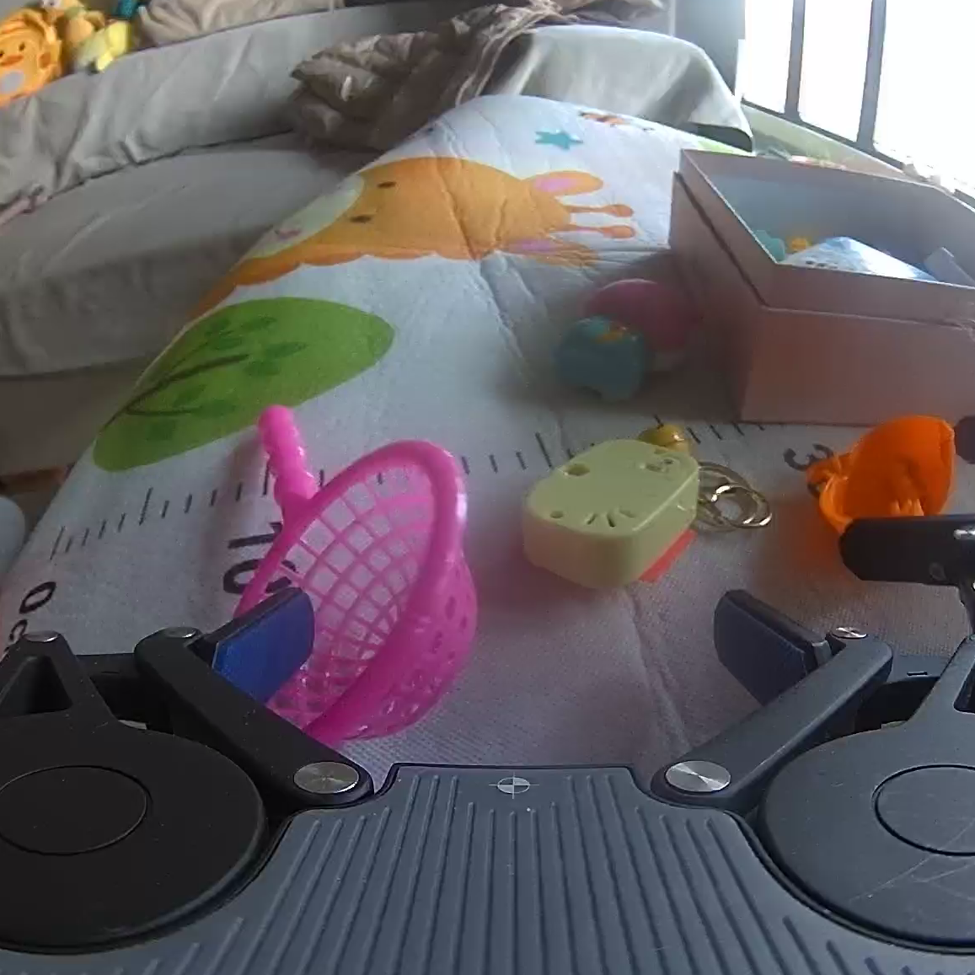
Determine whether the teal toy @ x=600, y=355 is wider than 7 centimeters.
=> No.
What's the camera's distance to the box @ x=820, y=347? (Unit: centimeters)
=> I'd say 21.6 centimeters.
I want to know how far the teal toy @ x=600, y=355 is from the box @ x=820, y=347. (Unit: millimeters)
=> 87 millimeters
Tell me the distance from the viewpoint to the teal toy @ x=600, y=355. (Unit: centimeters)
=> The teal toy @ x=600, y=355 sits about 24.5 centimeters away.
